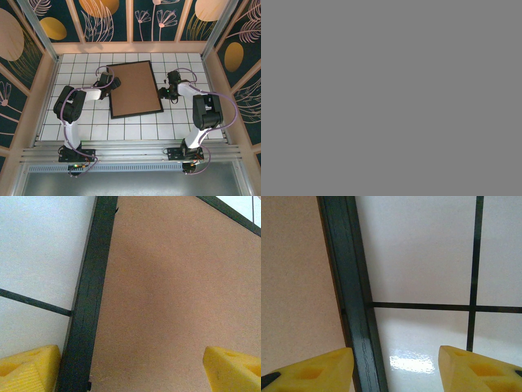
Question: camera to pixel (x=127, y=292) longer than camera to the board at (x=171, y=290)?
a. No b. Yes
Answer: a.

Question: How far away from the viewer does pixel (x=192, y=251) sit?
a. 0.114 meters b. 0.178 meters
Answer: b.

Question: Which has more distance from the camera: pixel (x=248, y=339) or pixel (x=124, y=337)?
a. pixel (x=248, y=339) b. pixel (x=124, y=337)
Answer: a.

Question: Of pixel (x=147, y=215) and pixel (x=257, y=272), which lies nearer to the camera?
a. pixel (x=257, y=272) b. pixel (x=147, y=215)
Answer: b.

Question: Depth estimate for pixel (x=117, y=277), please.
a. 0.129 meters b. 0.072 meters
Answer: a.

